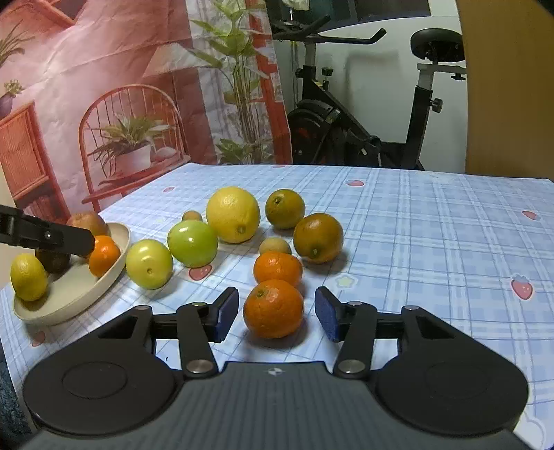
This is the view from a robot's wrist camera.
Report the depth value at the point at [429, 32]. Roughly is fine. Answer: 48 cm
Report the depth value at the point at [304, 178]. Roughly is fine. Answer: 41 cm
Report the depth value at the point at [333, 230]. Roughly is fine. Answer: 20 cm
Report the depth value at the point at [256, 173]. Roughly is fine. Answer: 47 cm
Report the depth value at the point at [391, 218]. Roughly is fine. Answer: 26 cm
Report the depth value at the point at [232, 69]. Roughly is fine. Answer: 92 cm
